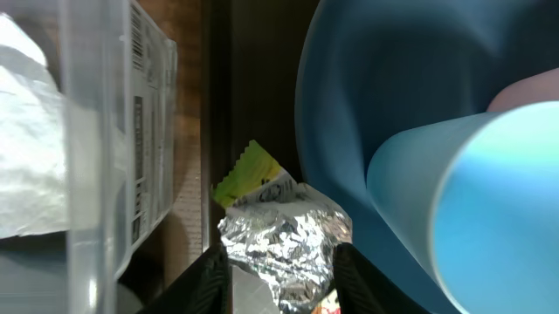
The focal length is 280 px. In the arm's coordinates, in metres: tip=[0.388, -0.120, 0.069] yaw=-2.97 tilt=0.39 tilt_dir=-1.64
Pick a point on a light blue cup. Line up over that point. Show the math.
Light blue cup: pixel (439, 181)
Spot straight below the gripper: (279, 257)
Gap right in the image ≈ 0.049 m
Gap up in the image ≈ 0.027 m
Image right, in the arm's axes = (cos(yaw), sin(yaw)) = (cos(-2.97), sin(-2.97)) = (-0.985, -0.171)
Image up, in the arm's axes = (-sin(yaw), cos(yaw)) = (0.171, -0.985)
Move = gap right · image right + gap up · image up = 0.049 · (-0.985, -0.171) + 0.027 · (0.171, -0.985) = (-0.044, -0.035) m
Target = tip + move = (0.388, -0.120) + (-0.044, -0.035) = (0.344, -0.155) m
Length of the move = √((-0.044)² + (-0.035)²) = 0.056 m
Lined up to begin with (within 0.02 m)? 0.056 ≥ 0.02, so no
